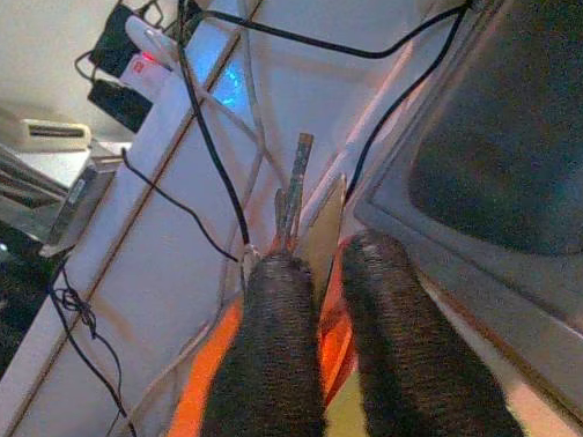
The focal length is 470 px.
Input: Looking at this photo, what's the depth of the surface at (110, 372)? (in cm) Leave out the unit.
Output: 55.3
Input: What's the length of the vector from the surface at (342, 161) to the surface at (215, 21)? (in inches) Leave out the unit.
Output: 7.7
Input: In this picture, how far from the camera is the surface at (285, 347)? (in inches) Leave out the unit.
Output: 2.7
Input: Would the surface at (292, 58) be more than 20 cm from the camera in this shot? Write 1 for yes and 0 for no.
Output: 1
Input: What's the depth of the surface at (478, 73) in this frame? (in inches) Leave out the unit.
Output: 16.9
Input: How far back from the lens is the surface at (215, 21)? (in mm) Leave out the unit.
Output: 473
